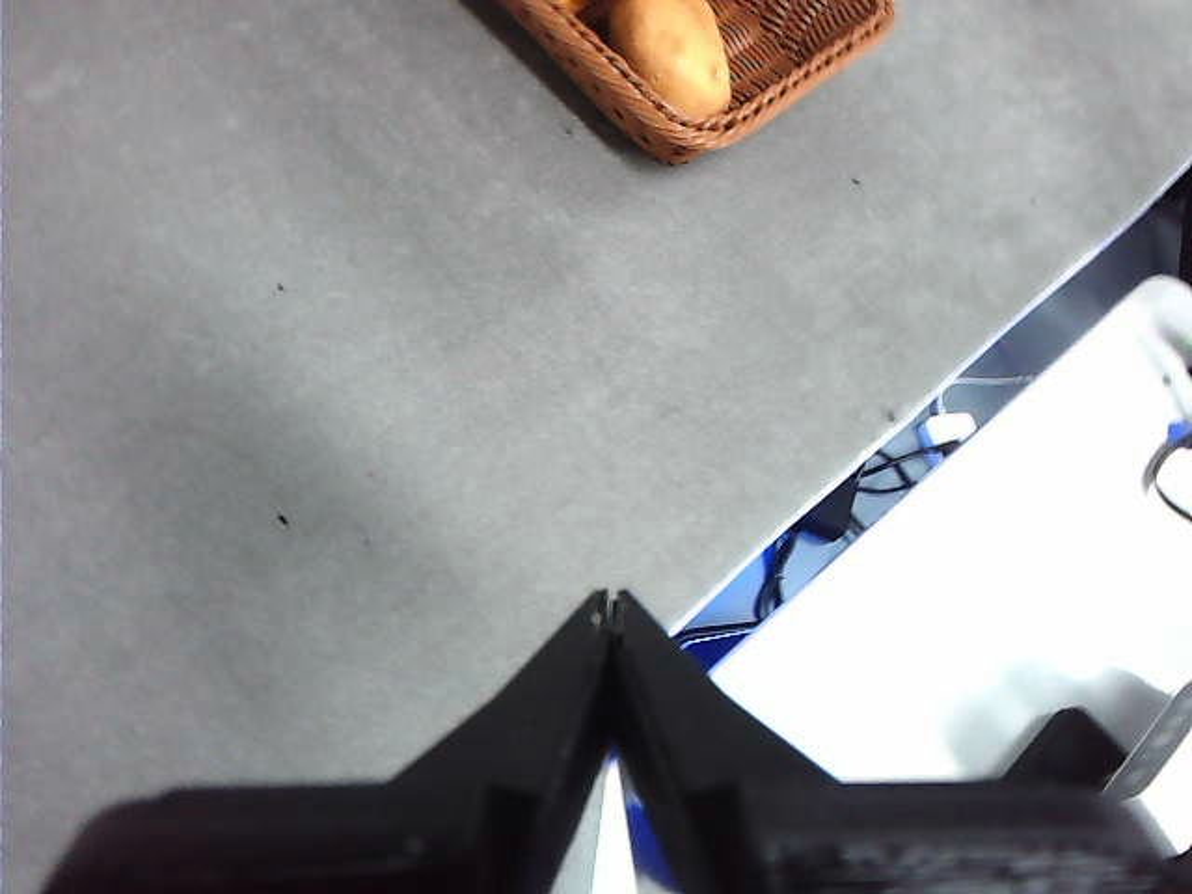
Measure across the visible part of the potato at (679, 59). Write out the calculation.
Physical size ≈ 5.8 cm
Opposite edges: (626, 59), (727, 59)
Size in the image = 727 - 626 = 101 px
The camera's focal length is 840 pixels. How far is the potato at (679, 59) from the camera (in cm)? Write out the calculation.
Distance = focal length * physical size / size in the image = 840 * 5.8 / 101 = 48.2 cm
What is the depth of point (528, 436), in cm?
41.8
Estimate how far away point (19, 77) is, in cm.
43.2
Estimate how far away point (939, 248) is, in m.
0.52
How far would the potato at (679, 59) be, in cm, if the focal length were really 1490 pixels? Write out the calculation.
Distance = focal length * physical size / size in the image = 1490 * 5.8 / 101 = 85.6 cm
